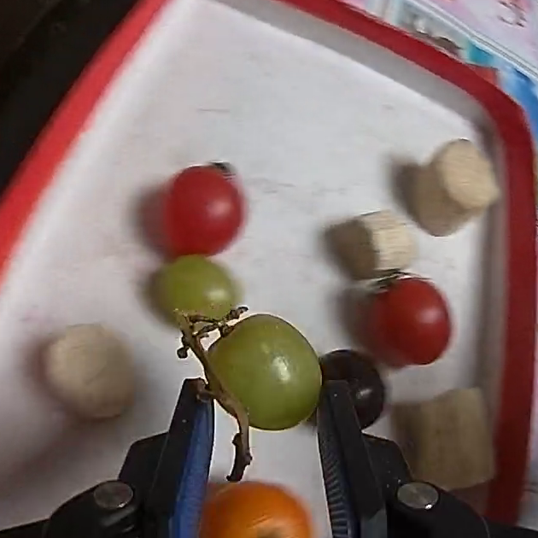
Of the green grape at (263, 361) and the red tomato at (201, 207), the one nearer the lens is the green grape.
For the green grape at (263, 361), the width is 21 mm.
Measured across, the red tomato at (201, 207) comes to 28 mm.
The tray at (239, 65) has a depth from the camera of 239 mm.
